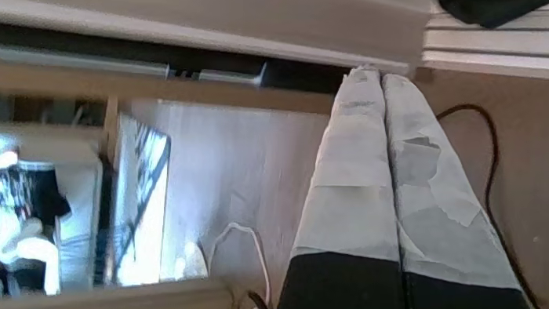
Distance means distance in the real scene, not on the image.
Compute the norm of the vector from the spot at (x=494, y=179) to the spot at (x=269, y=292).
Around 0.996 metres, point to point.
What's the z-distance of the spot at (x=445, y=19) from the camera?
Close to 0.939 metres.
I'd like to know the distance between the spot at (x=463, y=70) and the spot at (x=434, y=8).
Somewhere around 0.137 metres.
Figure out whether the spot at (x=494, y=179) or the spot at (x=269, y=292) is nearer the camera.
That's the spot at (x=494, y=179).
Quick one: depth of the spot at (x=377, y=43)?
I'd estimate 0.941 metres.
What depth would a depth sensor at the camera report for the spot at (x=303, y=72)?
Looks like 1.090 metres.
